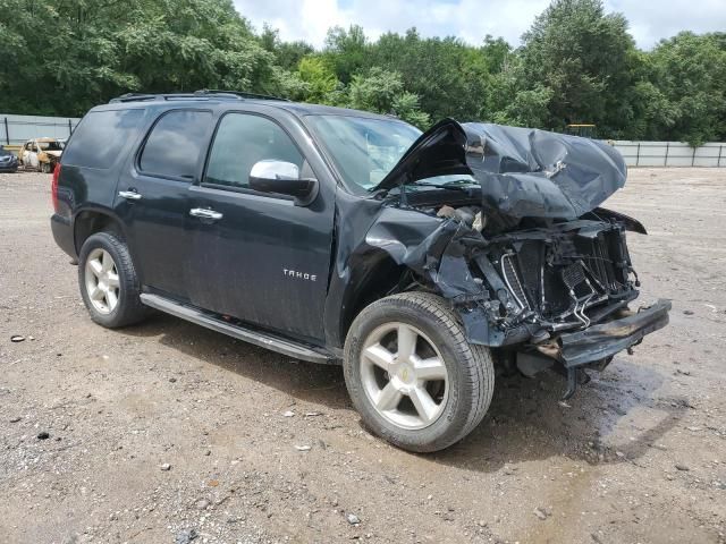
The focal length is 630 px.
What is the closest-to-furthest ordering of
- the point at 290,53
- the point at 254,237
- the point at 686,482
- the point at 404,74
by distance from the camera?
the point at 686,482
the point at 254,237
the point at 404,74
the point at 290,53

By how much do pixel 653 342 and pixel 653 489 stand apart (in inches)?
96.0

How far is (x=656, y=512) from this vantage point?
2998mm

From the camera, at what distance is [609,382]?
4551 mm

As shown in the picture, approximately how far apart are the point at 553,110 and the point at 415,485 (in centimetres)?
5533

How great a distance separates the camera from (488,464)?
341 cm

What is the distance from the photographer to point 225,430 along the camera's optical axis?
3691mm

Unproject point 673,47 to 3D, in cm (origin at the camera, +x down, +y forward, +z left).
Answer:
(-2282, 6391, -3145)

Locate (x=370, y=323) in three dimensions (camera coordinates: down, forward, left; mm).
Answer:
(286, 3488, -41)

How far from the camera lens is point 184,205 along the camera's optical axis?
14.5 feet

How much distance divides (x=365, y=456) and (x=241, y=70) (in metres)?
37.4

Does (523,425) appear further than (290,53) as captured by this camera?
No

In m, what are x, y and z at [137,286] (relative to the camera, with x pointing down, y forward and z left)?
(0.11, 5.02, 1.79)

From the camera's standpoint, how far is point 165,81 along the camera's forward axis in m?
36.7

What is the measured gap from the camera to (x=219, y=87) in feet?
119

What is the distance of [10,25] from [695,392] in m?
36.8

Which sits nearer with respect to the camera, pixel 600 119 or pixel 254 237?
pixel 254 237

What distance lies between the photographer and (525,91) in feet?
171

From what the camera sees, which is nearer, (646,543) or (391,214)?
(646,543)

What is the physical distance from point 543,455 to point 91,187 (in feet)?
13.5

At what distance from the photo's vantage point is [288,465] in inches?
131

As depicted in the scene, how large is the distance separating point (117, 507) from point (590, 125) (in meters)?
55.0

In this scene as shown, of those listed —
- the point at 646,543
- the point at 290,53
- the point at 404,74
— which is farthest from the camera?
the point at 290,53
